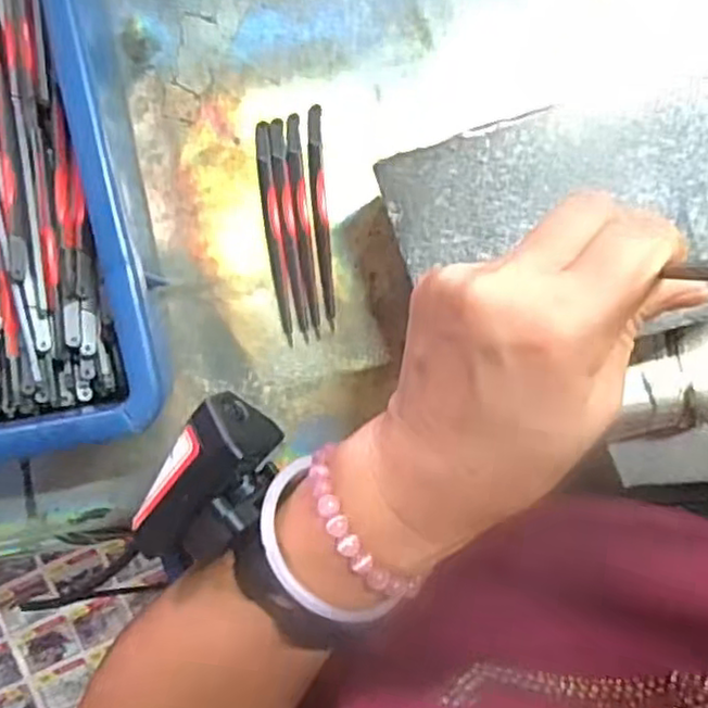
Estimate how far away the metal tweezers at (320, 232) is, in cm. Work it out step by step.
Edges: (313, 105), (328, 324)
Real size across the line of sight ≈ 10.8 cm
Size in pixels = √((328 - 313)² + (324 - 105)²) = 220 px
Focal length ≈ 720 px
Depth = focal length × real size / size in pixels = 720 × 10.8 / 220 = 35.3 cm
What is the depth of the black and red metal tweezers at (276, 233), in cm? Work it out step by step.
Edges: (259, 122), (288, 343)
Real size across the line of sight ≈ 11.0 cm
Size in pixels = √((288 - 259)² + (343 - 122)²) = 223 px
Depth = focal length × real size / size in pixels = 720 × 11.0 / 223 = 35.5 cm
